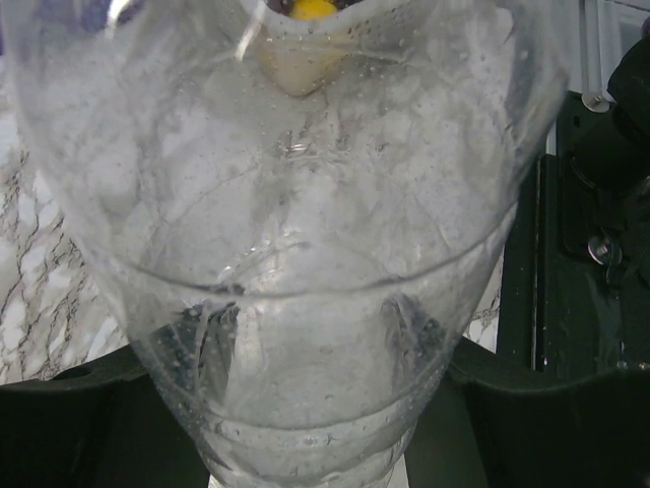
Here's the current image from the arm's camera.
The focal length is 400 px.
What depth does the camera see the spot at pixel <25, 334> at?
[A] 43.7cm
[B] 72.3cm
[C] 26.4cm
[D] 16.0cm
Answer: [C]
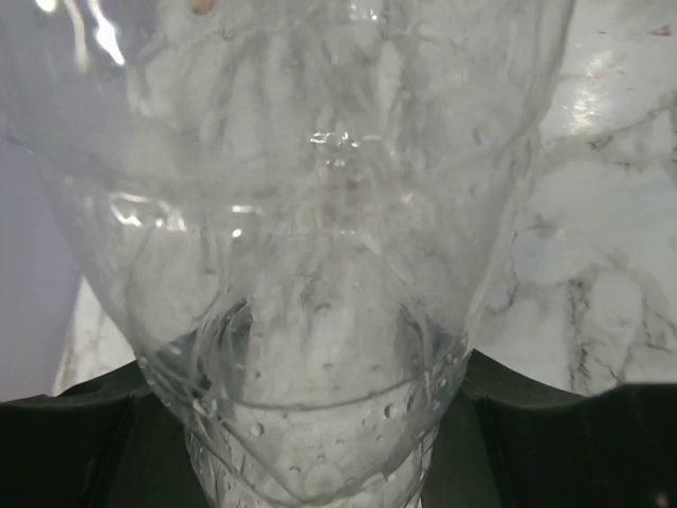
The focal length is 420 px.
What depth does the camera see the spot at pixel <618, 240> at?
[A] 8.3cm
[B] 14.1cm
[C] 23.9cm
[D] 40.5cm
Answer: [C]
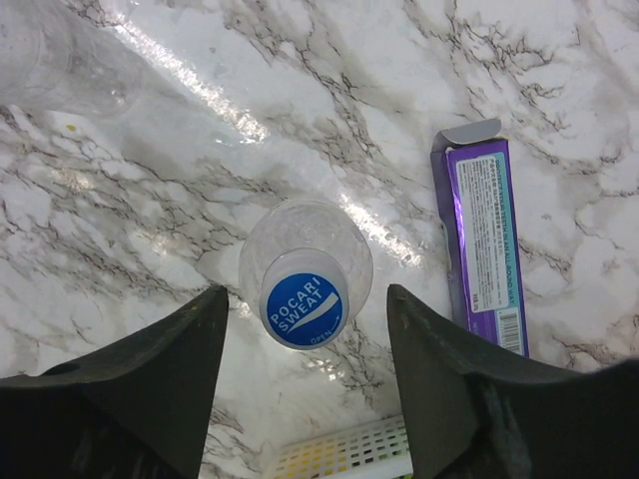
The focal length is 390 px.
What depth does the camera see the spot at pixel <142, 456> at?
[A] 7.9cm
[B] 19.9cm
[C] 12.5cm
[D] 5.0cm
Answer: [A]
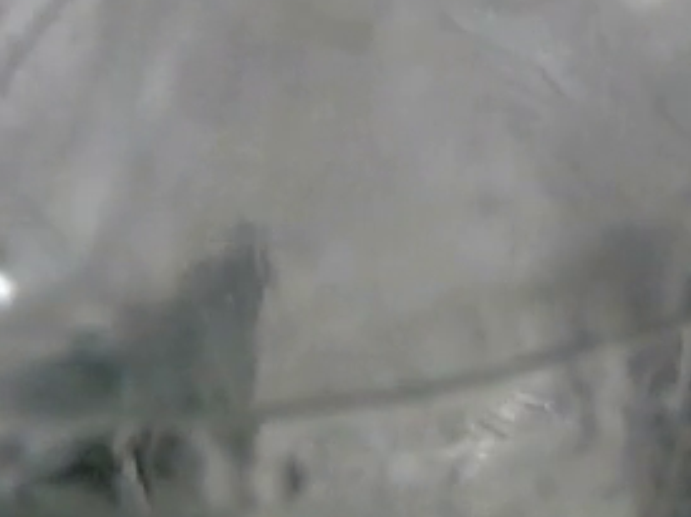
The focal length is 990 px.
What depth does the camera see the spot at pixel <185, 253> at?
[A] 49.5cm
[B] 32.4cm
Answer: [B]
